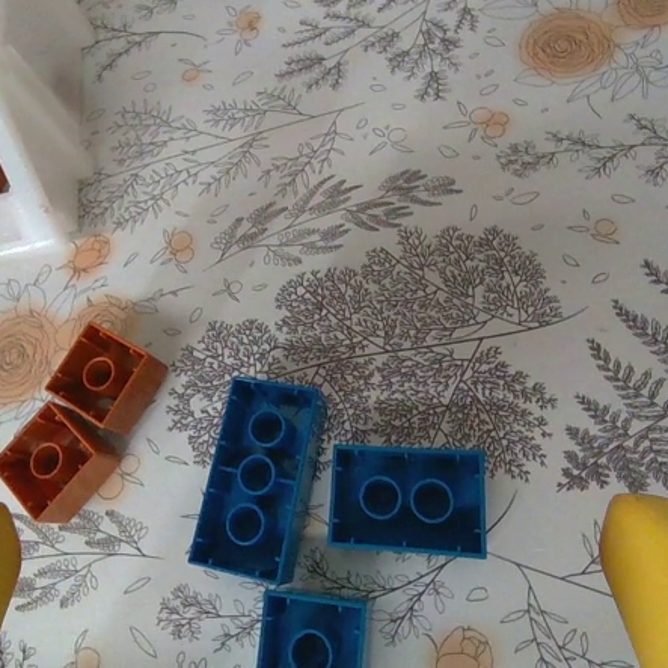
**Would the reddish-brown lego at (109,380) be cut away before the middle if you cropped the photo bit by bit from its left side?**
yes

**Which way, right or left, should the view swing so the shot moves off the reddish-brown lego at (109,380) and onto the blue brick at (263,465)?**
right

